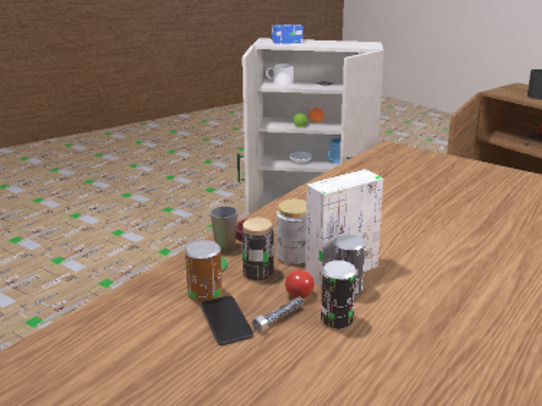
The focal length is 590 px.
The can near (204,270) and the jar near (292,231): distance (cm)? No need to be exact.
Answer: 23
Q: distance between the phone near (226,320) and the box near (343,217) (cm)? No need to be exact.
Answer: 32
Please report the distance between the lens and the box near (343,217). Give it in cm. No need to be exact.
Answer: 129
